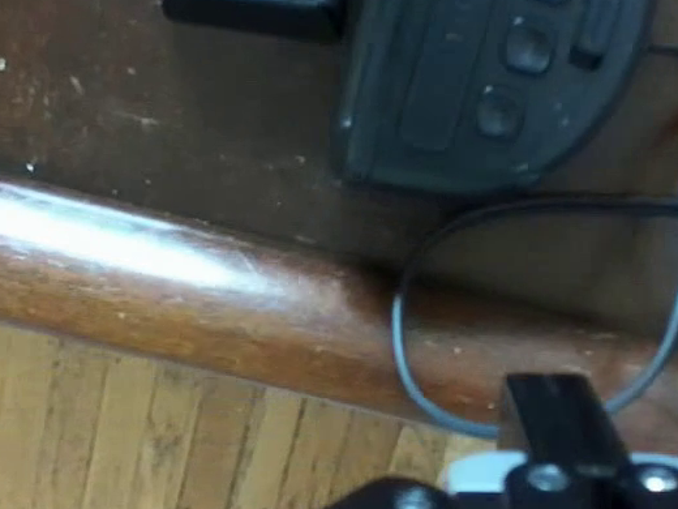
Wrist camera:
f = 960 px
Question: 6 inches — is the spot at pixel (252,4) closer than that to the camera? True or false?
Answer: false

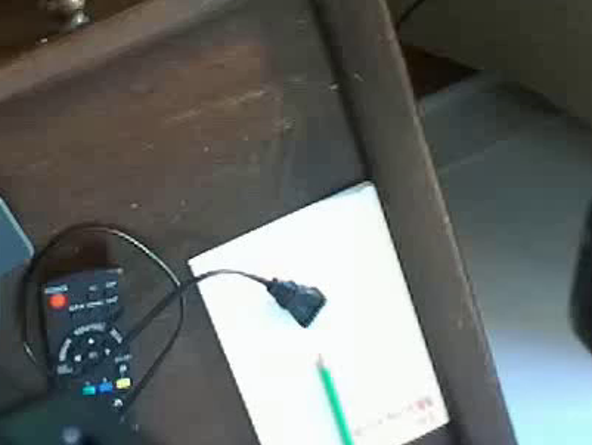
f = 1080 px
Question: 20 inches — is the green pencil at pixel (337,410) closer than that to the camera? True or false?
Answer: false

